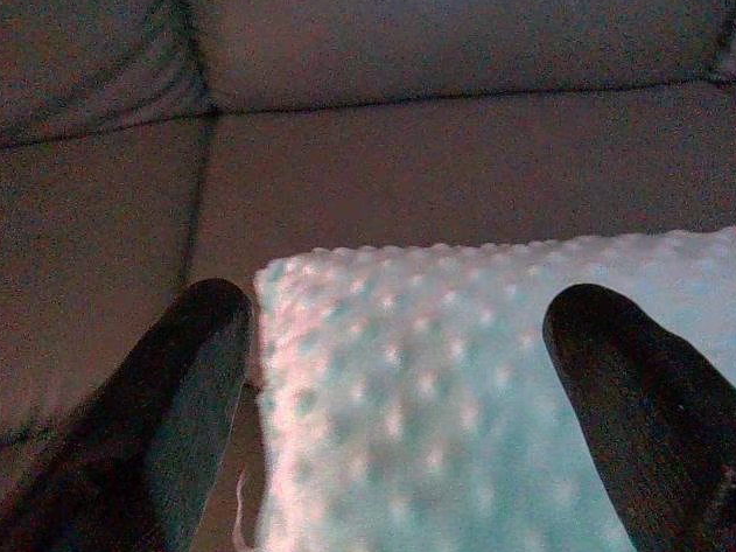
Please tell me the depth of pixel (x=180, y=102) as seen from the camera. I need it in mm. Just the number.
454
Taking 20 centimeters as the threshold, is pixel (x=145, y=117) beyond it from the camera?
Yes.
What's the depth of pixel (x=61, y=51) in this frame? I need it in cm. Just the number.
40.1
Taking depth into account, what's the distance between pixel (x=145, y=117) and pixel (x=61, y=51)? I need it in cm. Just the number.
7.9
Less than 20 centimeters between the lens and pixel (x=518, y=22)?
No.
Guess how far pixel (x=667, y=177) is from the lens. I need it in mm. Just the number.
378
